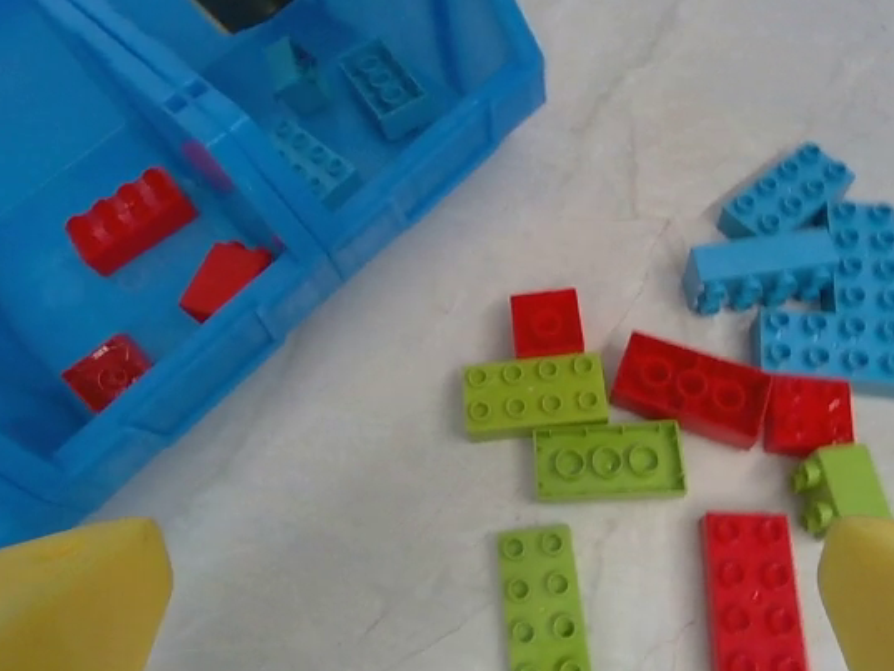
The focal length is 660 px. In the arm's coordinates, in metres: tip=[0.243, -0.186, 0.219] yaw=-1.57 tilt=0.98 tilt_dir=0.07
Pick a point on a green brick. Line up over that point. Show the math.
Green brick: pixel (540, 585)
Where the gripper would land: (542, 634)
Error right in the image ≈ 0.000 m
Error up in the image ≈ 0.018 m
Image right, in the arm's axes = (cos(yaw), sin(yaw)) = (cos(-1.57), sin(-1.57)) = (0.001, -1.000)
Image up, in the arm's axes = (-sin(yaw), cos(yaw)) = (1.000, 0.001)
Move = error right × image right + error up × image up = 0.000 × (0.001, -1.000) + 0.018 × (1.000, 0.001) = (0.018, 0.000) m
New position = tip + move = (0.243, -0.186) + (0.018, 0.000) = (0.261, -0.186) m
Distance to move = √(0.018² + 0.000²) = 0.018 m
Already lined up (within 0.02 m)? 0.018 < 0.02, so yes
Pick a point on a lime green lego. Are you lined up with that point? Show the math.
Lime green lego: pixel (521, 395)
Where the gripper would land: (542, 634)
Error right in the image ≈ -0.004 m
Error up in the image ≈ 0.097 m
Image right, in the arm's axes = (cos(yaw), sin(yaw)) = (cos(-1.57), sin(-1.57)) = (0.001, -1.000)
Image up, in the arm's axes = (-sin(yaw), cos(yaw)) = (1.000, 0.001)
Move = error right × image right + error up × image up = -0.004 × (0.001, -1.000) + 0.097 × (1.000, 0.001) = (0.097, 0.004) m
New position = tip + move = (0.243, -0.186) + (0.097, 0.004) = (0.340, -0.182) m
Distance to move = √(0.097² + 0.004²) = 0.097 m
Lined up (within 0.02 m)? 0.097 ≥ 0.02, so no
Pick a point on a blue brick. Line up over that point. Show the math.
Blue brick: pixel (854, 348)
Where the gripper would land: (542, 634)
Error right in the image ≈ 0.142 m
Error up in the image ≈ 0.108 m
Image right, in the arm's axes = (cos(yaw), sin(yaw)) = (cos(-1.57), sin(-1.57)) = (0.001, -1.000)
Image up, in the arm's axes = (-sin(yaw), cos(yaw)) = (1.000, 0.001)
Move = error right × image right + error up × image up = 0.142 × (0.001, -1.000) + 0.108 × (1.000, 0.001) = (0.108, -0.142) m
New position = tip + move = (0.243, -0.186) + (0.108, -0.142) = (0.351, -0.328) m
Distance to move = √(0.108² + (-0.142)²) = 0.178 m
Already lined up (within 0.02 m)? 0.178 ≥ 0.02, so no
